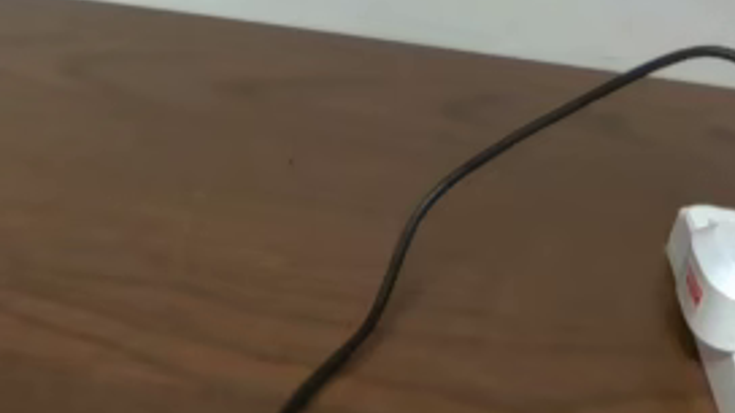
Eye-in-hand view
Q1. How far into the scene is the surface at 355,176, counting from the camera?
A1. Roughly 45.7 cm

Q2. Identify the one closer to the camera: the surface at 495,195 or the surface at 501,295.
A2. The surface at 501,295

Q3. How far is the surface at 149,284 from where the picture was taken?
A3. Roughly 37.0 cm

